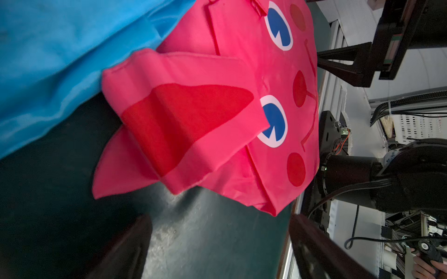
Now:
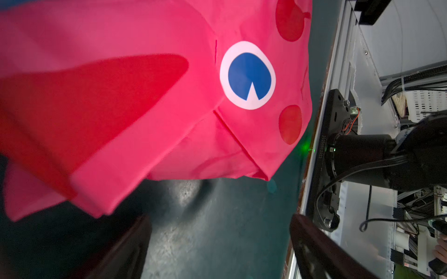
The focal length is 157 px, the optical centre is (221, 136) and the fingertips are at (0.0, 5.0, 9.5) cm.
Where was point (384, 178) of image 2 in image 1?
[370, 199]
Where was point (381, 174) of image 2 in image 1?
[368, 195]
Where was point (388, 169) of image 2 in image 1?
[374, 191]
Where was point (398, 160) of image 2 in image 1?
[384, 183]
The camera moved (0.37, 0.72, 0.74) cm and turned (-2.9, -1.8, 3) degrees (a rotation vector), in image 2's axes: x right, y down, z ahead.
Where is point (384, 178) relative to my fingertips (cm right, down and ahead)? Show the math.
Same point in image 1: (370, 199)
Lens distortion: small
Corrected for the turn = (370, 199) rotated by (2.9, 1.8, -3) degrees = (380, 184)
Parallax in y = 184 - 178 = 6 px, too small to triangulate
Depth by eye ~ 18.3 cm
Right of the camera ~ 19.0 cm
Down from the camera ~ 4.6 cm
From the fingertips = (right, down, depth) - fingertips = (19.0, 4.6, 18.3) - (0.0, 5.0, 9.5) = (19.0, -0.4, 8.8) cm
Between the fingers? no
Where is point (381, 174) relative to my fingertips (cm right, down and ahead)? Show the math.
Same point in image 1: (368, 195)
Lens distortion: small
Corrected for the turn = (368, 195) rotated by (2.9, 1.8, -3) degrees = (378, 180)
Parallax in y = 180 - 174 = 6 px, too small to triangulate
Depth by eye ~ 18.4 cm
Right of the camera ~ 18.9 cm
Down from the camera ~ 4.3 cm
From the fingertips = (right, down, depth) - fingertips = (18.9, 4.3, 18.4) - (0.0, 5.0, 9.5) = (18.9, -0.7, 8.9) cm
Between the fingers? no
